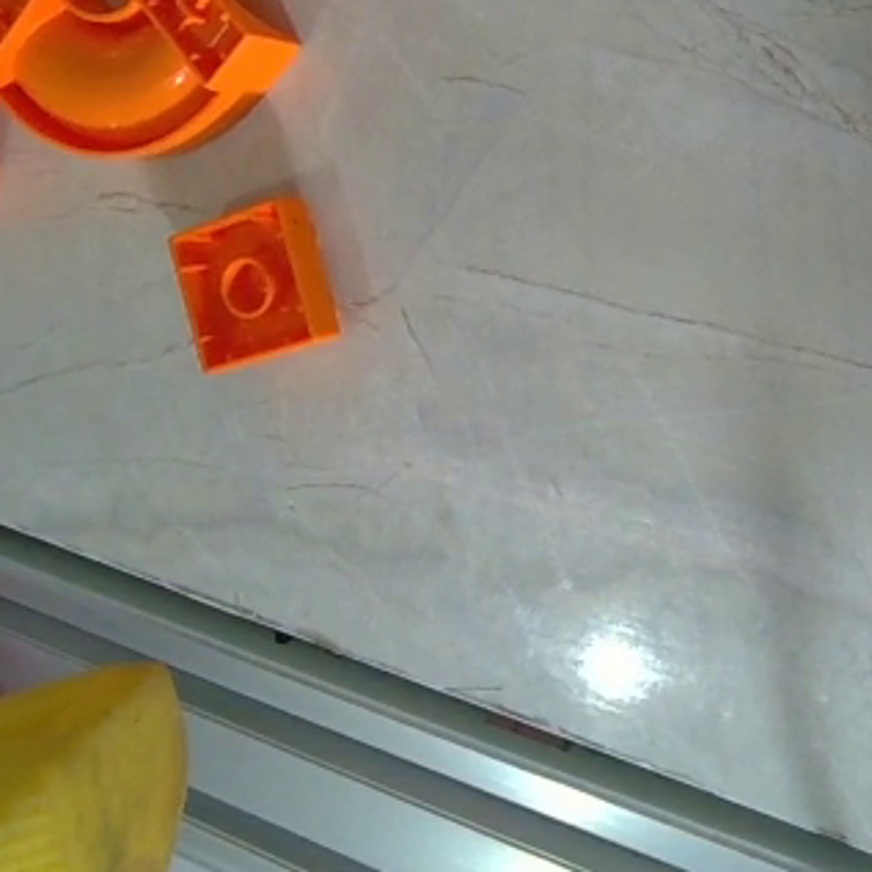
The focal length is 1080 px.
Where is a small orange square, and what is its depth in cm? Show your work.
Pixel: (251, 273)
Edge pixels: (235, 213), (273, 354)
Apparent size = √((273 - 235)² + (354 - 213)²) = 146 px
Physical size ≈ 3.2 cm
Distance = focal length × physical size / apparent size = 1080 × 3.2 / 146 = 23.7 cm
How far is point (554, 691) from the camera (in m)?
0.23
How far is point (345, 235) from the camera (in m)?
0.24
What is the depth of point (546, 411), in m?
0.22
